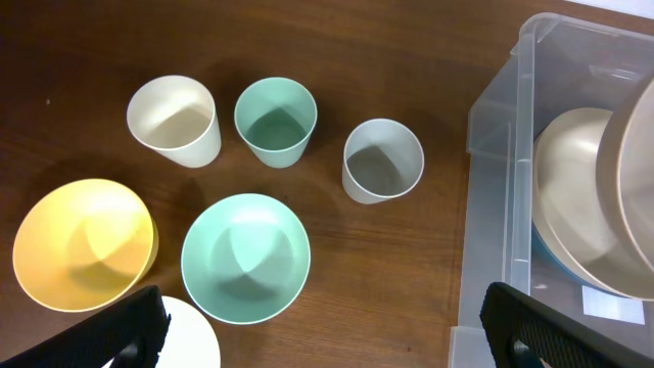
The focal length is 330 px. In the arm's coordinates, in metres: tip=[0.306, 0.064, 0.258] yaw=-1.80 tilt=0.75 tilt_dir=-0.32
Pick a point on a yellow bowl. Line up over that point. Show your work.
Yellow bowl: at (87, 239)
Spot straight below the gripper: (305, 288)
Offset right in the image ≈ -0.229 m
Offset up in the image ≈ 0.046 m
Image right, in the arm's axes = (cos(yaw), sin(yaw)) = (cos(-1.80), sin(-1.80)) = (-0.227, -0.974)
Image up, in the arm's axes = (-sin(yaw), cos(yaw)) = (0.974, -0.227)
Move = offset right × image right + offset up × image up = -0.229 × (-0.227, -0.974) + 0.046 × (0.974, -0.227) = (0.097, 0.213) m
Goal = tip + move = (0.306, 0.064) + (0.097, 0.213) = (0.403, 0.277) m
Distance to move = √(0.097² + 0.213²) = 0.234 m
Lined up already (within 0.02 m)? 0.234 ≥ 0.02, so no
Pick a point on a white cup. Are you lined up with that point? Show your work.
White cup: at (382, 156)
Spot straight below the gripper: (305, 288)
Offset right in the image ≈ 0.083 m
Offset up in the image ≈ 0.145 m
Image right, in the arm's axes = (cos(yaw), sin(yaw)) = (cos(-1.80), sin(-1.80)) = (-0.227, -0.974)
Image up, in the arm's axes = (-sin(yaw), cos(yaw)) = (0.974, -0.227)
Move = offset right × image right + offset up × image up = 0.083 × (-0.227, -0.974) + 0.145 × (0.974, -0.227) = (0.122, -0.114) m
Goal = tip + move = (0.306, 0.064) + (0.122, -0.114) = (0.428, -0.050) m
Distance to move = √(0.122² + (-0.114)²) = 0.167 m
Lined up (within 0.02 m)? 0.167 ≥ 0.02, so no
